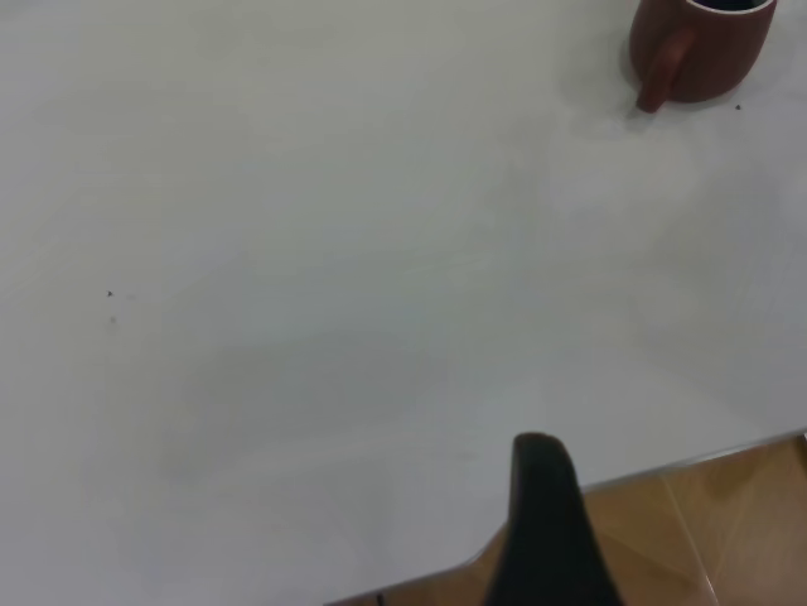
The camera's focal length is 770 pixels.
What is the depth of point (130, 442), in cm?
49.1
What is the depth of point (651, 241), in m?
0.55
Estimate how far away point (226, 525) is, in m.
0.47
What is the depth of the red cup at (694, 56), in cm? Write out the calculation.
Real size ~ 9.1 cm
Edge pixels: (629, 56), (758, 56)
Apparent size = 758 - 629 = 129 px
Depth = focal length * real size / apparent size = 770 * 9.1 / 129 = 54.3 cm
